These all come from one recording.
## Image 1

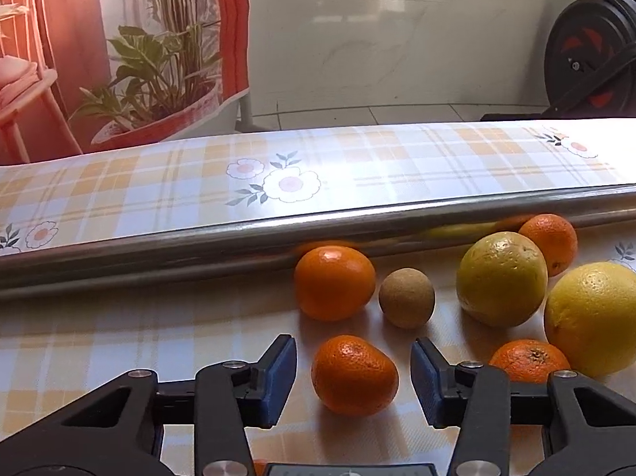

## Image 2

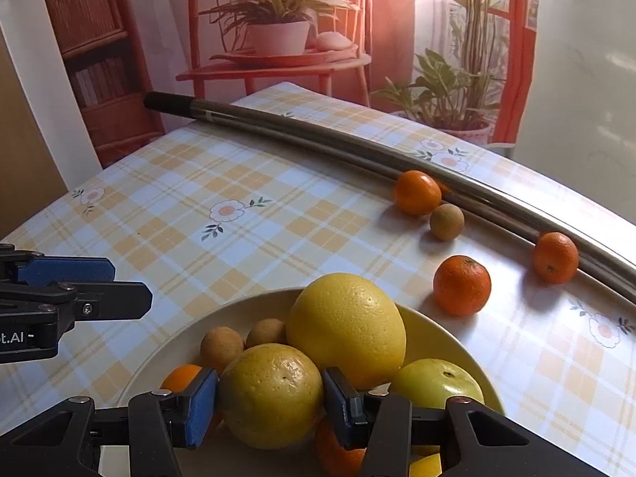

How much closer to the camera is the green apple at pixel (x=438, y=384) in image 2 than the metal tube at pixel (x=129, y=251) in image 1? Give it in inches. 2.1 in
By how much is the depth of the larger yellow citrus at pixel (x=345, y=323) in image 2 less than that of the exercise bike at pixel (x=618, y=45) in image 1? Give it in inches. 29.8 in
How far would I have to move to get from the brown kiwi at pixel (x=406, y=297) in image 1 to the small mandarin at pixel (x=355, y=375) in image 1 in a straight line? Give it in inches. ~2.1 in
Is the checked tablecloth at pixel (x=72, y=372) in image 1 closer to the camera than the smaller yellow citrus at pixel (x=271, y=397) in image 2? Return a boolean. false
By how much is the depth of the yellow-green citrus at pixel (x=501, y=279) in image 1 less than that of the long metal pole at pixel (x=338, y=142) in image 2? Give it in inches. 5.9 in
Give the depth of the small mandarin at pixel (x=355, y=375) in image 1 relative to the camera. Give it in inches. ~6.2 in
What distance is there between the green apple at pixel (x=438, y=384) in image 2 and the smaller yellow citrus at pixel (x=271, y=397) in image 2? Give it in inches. ~3.0 in
